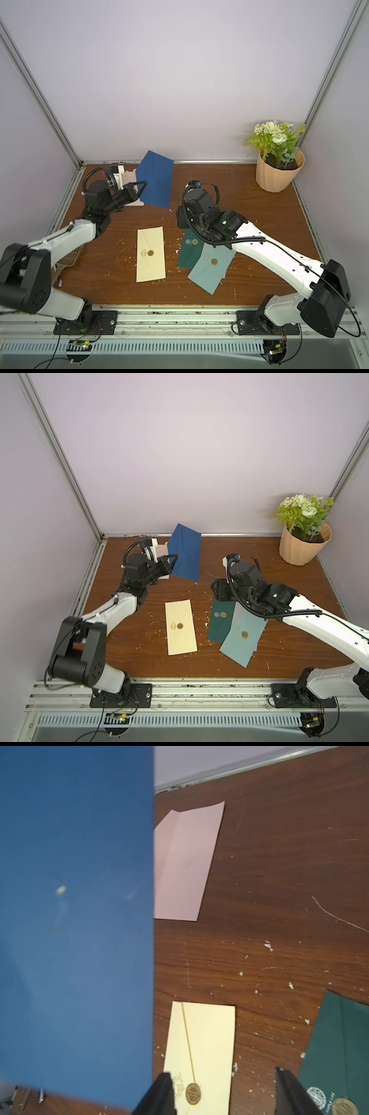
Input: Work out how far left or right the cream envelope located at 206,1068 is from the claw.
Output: left 1.4 centimeters
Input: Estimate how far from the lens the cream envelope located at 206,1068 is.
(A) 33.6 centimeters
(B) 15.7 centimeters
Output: A
